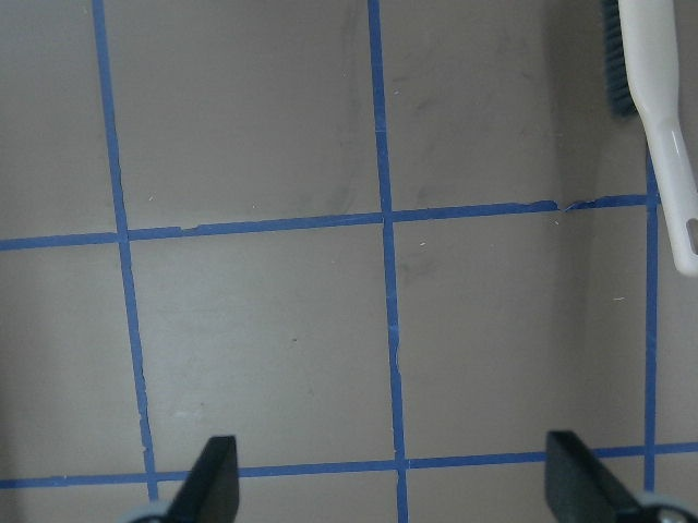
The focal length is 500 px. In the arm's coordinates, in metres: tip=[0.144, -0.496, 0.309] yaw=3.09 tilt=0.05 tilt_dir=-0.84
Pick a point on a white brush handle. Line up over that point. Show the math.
White brush handle: at (648, 24)
Where the gripper would land: (376, 304)
Offset right in the image ≈ 0.211 m
Offset up in the image ≈ 0.222 m
Image right, in the arm's axes = (cos(yaw), sin(yaw)) = (cos(3.09), sin(3.09)) = (-0.999, 0.052)
Image up, in the arm's axes = (-sin(yaw), cos(yaw)) = (-0.052, -0.999)
Move = offset right * image right + offset up * image up = 0.211 * (-0.999, 0.052) + 0.222 * (-0.052, -0.999) = (-0.222, -0.211) m
Goal = tip + move = (0.144, -0.496) + (-0.222, -0.211) = (-0.078, -0.707) m
Length of the move = sqrt((-0.222)^2 + (-0.211)^2) = 0.306 m
Lined up to begin with (within 0.02 m)? 0.306 >= 0.02, so no
